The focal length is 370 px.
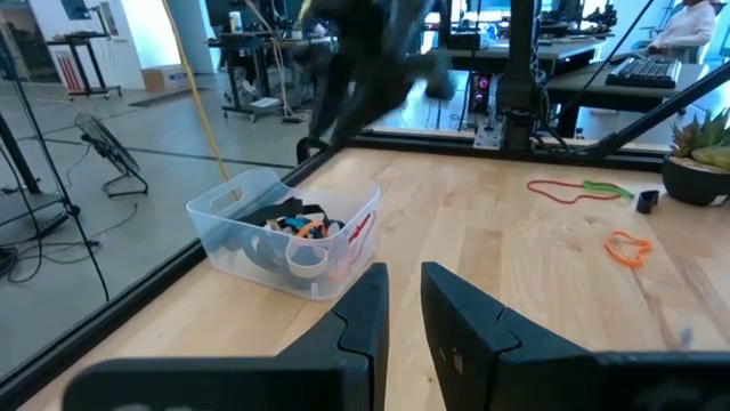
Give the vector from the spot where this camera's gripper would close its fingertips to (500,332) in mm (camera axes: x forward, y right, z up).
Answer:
(-46, 13, -2)

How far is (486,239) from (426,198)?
5.52 inches

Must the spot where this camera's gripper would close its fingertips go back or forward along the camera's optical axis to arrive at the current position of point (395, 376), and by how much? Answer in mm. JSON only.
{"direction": "forward", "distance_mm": 189}

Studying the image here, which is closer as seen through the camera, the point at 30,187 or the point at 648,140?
the point at 648,140

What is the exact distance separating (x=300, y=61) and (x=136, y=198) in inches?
107.56

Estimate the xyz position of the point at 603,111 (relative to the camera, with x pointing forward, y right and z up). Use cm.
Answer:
(110.7, 71.4, 29.5)

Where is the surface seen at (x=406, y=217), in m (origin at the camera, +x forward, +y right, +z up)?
(0.535, 0.056, -0.012)

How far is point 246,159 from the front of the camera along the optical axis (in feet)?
10.722

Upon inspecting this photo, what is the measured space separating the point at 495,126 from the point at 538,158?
0.128 m

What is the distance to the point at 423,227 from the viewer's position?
0.507m

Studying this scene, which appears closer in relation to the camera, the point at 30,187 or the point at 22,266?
the point at 22,266

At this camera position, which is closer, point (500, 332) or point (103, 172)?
point (500, 332)

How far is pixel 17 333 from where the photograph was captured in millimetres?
1470

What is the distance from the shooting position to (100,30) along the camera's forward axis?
4.993 metres

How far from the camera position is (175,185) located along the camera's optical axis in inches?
109.49

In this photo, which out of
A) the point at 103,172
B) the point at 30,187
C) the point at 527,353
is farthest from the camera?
the point at 103,172

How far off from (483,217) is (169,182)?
9.490 feet

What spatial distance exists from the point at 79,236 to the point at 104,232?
0.125 m

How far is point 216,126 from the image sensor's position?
4.259m

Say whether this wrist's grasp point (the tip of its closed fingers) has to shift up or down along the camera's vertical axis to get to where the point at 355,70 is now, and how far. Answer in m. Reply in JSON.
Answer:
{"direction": "up", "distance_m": 0.146}

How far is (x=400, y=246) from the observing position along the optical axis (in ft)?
1.544

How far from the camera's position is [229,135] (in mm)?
3929

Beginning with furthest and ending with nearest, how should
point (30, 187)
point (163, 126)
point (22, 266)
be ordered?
1. point (163, 126)
2. point (30, 187)
3. point (22, 266)

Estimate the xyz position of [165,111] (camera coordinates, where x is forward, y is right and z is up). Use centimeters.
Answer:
(505.0, -278.4, 134.3)

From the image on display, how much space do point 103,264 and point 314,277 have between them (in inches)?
79.56

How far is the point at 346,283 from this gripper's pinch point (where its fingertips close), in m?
0.302

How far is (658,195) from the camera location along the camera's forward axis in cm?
53.4
